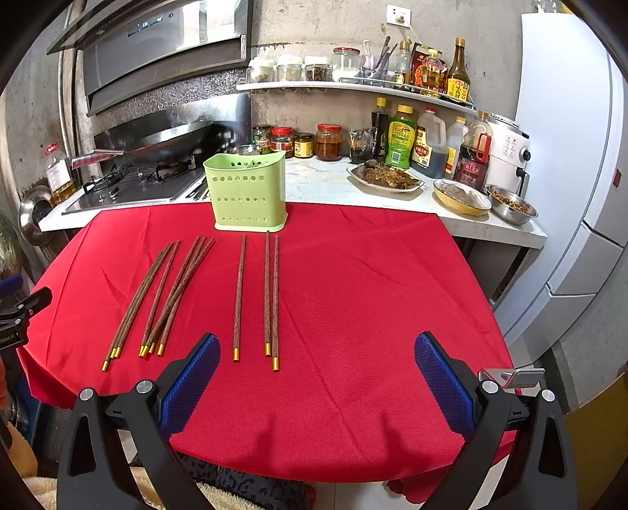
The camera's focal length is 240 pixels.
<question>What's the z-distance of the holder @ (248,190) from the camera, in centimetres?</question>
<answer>39.1 cm.</answer>
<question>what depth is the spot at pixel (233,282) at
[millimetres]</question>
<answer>344 mm.</answer>
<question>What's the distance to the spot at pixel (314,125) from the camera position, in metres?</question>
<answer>0.788 m.</answer>
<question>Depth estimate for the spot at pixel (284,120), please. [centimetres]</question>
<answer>77.8 cm.</answer>
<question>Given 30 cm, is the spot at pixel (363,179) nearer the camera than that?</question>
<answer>No.</answer>
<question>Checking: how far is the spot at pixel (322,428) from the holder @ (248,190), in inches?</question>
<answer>14.5 in.</answer>
